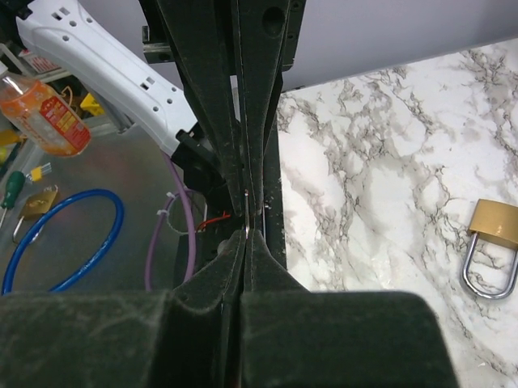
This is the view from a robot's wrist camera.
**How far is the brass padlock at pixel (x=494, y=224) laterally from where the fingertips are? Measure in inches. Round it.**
10 in to the right

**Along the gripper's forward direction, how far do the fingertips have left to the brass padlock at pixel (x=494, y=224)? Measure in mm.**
roughly 113 mm

